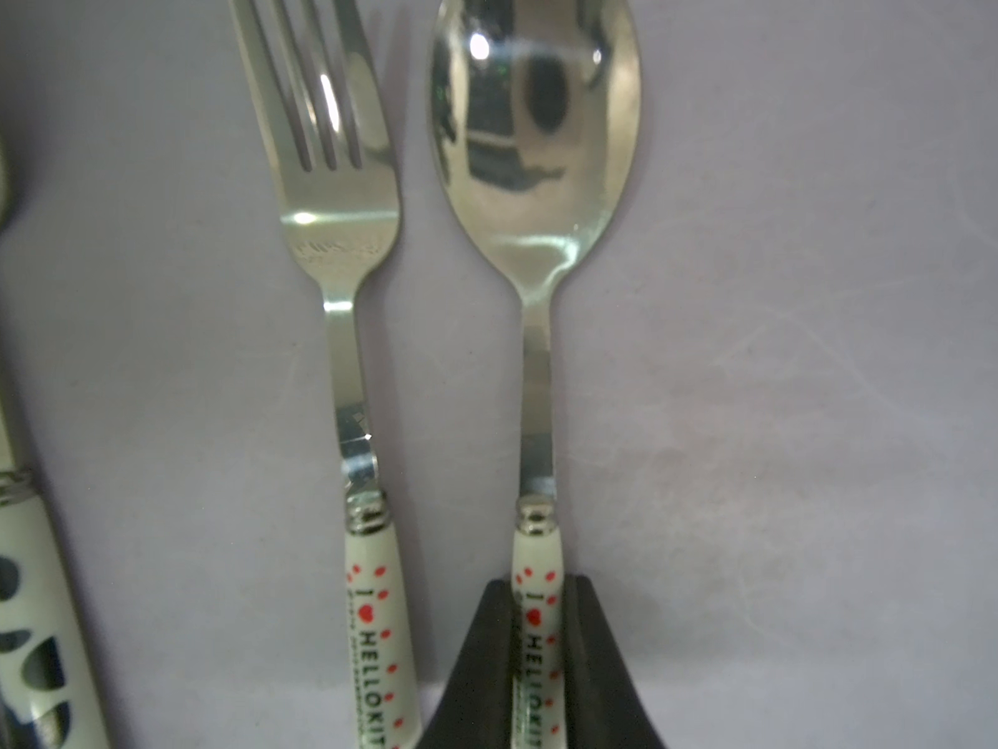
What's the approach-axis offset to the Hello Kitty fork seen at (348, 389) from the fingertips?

Approximately 1.3 cm.

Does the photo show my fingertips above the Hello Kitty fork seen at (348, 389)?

No.

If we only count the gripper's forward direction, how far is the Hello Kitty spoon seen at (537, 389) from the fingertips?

Approximately 1.4 cm.

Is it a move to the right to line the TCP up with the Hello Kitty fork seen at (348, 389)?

No.

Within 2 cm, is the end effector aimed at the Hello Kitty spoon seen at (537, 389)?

No.

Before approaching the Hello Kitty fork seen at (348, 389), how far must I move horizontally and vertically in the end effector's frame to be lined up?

Left: 3.9 cm, up: 4.5 cm.

